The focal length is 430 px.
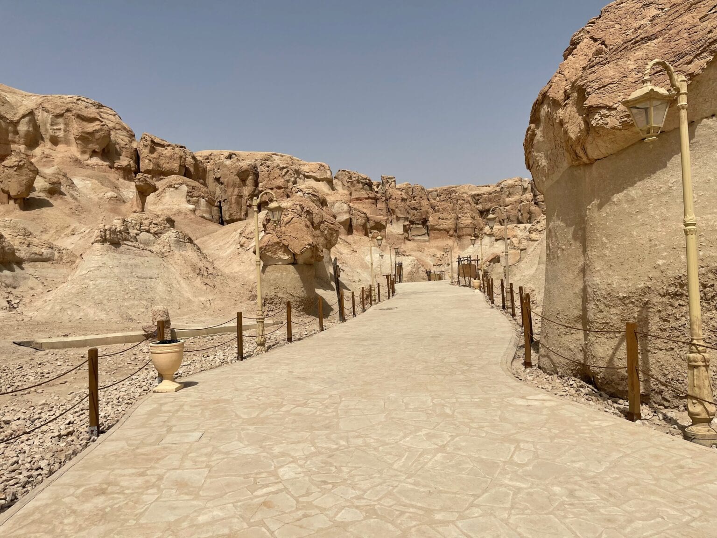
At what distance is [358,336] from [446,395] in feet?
23.9

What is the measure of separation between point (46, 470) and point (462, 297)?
22.3 m

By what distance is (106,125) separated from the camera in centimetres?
4572

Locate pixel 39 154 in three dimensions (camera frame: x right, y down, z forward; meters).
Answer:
(-30.81, -11.02, 41.94)

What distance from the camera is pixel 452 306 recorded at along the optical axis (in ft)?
69.4

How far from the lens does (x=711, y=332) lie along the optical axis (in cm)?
571

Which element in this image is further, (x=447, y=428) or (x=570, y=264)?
(x=570, y=264)

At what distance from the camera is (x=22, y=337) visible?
14.0 m

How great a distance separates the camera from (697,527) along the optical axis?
3.06 meters

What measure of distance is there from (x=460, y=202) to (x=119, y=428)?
2858 inches

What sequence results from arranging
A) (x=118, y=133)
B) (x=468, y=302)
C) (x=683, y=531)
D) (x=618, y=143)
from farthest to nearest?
(x=118, y=133)
(x=468, y=302)
(x=618, y=143)
(x=683, y=531)

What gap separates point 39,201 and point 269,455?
3519 centimetres

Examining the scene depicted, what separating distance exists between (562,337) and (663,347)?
2143 mm

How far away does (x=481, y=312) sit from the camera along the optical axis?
59.2 feet

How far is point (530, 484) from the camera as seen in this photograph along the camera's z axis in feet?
12.4

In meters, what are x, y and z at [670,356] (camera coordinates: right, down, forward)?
(4.28, 1.19, 5.96)

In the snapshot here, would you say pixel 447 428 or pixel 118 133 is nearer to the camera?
pixel 447 428

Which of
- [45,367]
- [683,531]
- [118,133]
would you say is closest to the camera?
[683,531]

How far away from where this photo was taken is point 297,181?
60.7 meters

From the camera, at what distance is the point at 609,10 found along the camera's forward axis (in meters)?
7.43

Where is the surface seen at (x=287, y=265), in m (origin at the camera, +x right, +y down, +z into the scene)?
(-3.40, -0.19, 20.89)

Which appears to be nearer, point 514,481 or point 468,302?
point 514,481

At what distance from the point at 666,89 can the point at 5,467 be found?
10.3 m
